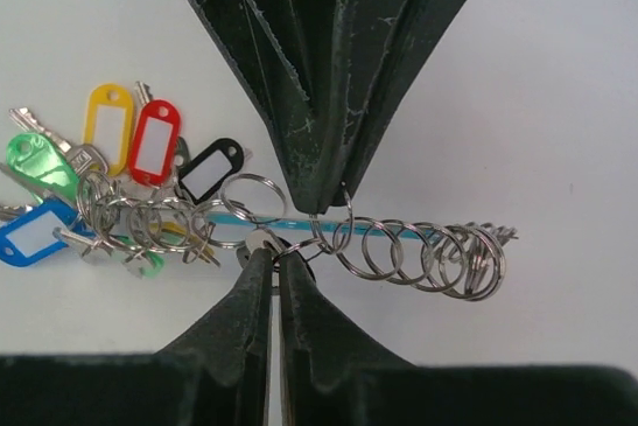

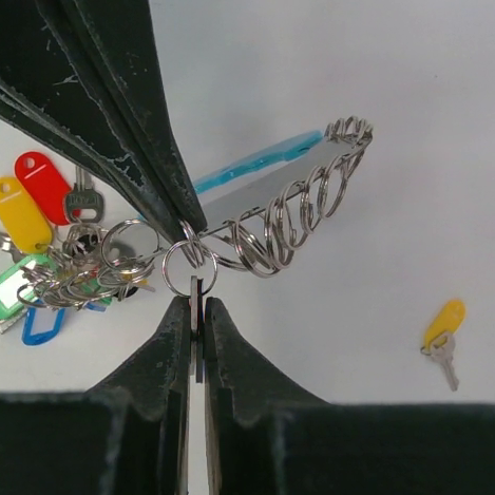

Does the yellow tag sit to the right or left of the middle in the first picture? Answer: left
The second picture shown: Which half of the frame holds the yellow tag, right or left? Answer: right
